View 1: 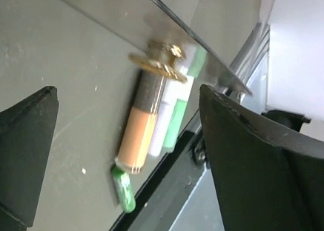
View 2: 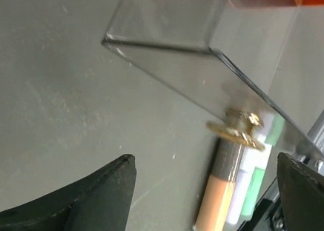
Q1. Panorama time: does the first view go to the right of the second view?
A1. yes

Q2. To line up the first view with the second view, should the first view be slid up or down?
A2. down

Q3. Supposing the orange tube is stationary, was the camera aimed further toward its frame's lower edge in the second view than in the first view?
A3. no

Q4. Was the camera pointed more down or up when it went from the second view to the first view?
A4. down

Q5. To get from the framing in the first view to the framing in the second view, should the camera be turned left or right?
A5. left

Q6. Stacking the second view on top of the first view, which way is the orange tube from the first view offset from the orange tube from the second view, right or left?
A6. left

